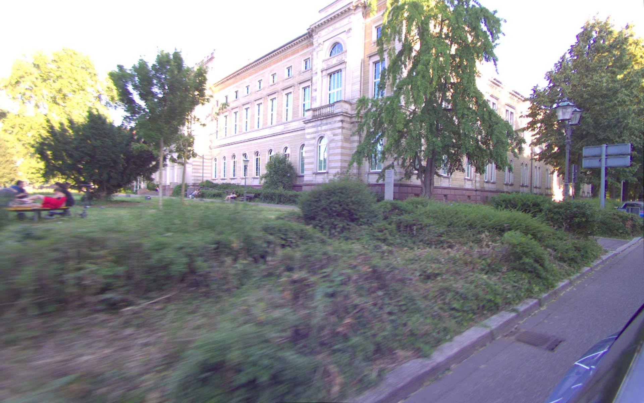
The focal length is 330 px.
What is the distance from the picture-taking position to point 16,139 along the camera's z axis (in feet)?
250

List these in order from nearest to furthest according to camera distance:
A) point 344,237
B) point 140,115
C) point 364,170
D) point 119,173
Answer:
point 344,237 < point 140,115 < point 119,173 < point 364,170

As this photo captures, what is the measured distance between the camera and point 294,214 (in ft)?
26.8

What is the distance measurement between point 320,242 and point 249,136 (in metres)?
41.7

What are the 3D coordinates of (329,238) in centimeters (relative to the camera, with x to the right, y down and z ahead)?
(28, 91, 765)

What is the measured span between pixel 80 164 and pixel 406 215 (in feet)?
68.2

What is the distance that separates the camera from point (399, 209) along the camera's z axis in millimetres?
9681

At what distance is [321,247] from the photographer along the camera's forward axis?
257 inches

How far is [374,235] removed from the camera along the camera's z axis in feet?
26.0

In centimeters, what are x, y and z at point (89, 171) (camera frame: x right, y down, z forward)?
(-1422, -159, 2076)

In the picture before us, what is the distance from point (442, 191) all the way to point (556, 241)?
25776 mm

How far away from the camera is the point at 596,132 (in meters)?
21.6

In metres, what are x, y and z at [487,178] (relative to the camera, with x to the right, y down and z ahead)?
(20.60, -2.22, 40.44)

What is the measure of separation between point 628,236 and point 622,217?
1033mm

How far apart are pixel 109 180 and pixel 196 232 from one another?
21.2m

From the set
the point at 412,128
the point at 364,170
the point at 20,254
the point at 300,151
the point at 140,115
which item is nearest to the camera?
the point at 20,254

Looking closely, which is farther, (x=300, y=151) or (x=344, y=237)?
(x=300, y=151)

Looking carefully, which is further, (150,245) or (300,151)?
(300,151)

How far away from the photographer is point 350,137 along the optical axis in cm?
3070

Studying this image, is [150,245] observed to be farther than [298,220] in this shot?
No

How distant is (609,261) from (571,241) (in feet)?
4.50

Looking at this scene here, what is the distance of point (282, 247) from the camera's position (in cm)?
629

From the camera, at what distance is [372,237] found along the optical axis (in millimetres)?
7483
